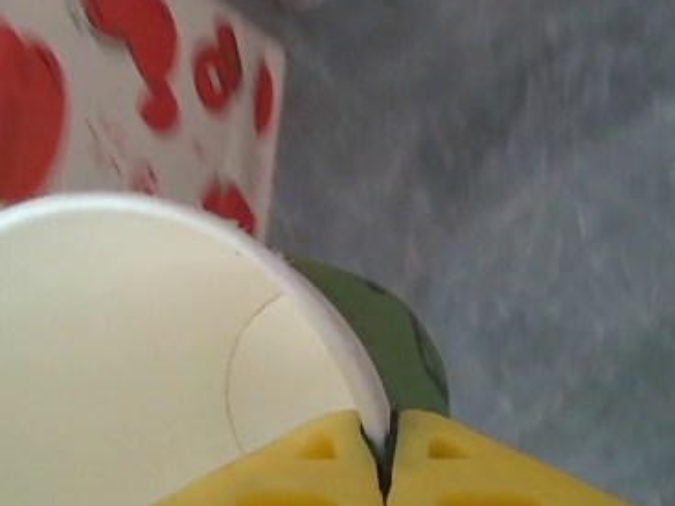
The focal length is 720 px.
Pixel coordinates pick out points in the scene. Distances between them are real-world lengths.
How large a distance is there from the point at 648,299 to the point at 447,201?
0.10 m

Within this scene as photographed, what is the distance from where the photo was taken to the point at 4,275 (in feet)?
0.38

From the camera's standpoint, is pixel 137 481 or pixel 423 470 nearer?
pixel 423 470

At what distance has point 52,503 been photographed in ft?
0.46

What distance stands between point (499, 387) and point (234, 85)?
0.622 ft

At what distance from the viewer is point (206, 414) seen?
0.17 meters

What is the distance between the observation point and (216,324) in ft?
0.52

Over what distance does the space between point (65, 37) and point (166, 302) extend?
145mm

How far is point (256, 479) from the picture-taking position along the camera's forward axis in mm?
76

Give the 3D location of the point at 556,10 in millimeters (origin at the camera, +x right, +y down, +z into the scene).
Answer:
(108, -120, 338)

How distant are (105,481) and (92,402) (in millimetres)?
17

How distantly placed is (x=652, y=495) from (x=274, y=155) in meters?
0.24

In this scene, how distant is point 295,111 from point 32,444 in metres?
0.28

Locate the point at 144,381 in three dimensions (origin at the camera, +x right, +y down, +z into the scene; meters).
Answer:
(-0.039, 0.026, 0.153)

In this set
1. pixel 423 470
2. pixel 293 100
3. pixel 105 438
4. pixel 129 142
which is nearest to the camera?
pixel 423 470

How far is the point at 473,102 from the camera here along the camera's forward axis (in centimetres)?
35.1

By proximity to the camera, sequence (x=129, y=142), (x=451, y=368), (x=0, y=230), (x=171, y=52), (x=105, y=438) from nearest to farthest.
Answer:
(x=0, y=230) → (x=105, y=438) → (x=129, y=142) → (x=171, y=52) → (x=451, y=368)

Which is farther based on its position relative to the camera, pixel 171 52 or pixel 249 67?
pixel 249 67

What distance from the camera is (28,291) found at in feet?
0.40

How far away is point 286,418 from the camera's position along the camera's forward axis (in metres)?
0.17

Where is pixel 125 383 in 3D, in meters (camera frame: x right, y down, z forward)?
(-0.042, 0.026, 0.150)

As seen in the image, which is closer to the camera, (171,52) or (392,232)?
(171,52)

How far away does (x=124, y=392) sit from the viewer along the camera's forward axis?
0.492 feet
